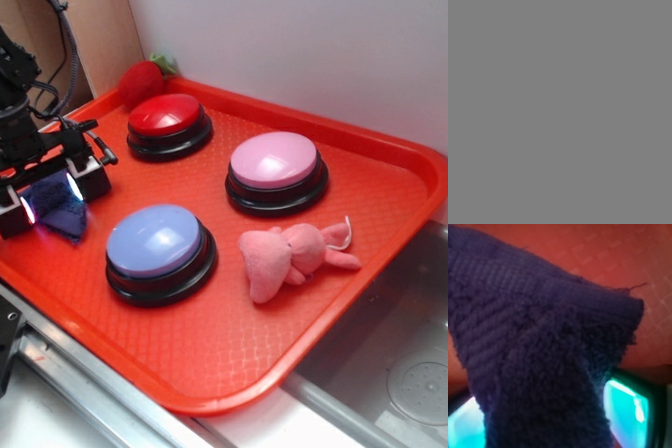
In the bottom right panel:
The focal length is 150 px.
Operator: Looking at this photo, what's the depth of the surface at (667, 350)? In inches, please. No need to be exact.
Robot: 3 in
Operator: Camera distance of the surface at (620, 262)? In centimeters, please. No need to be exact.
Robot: 7 cm
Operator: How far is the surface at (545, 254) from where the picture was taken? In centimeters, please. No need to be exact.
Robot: 7 cm
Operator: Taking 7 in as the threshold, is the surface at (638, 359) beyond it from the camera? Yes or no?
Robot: no
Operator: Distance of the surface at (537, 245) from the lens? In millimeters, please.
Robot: 68 mm
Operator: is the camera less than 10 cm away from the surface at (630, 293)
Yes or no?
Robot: yes
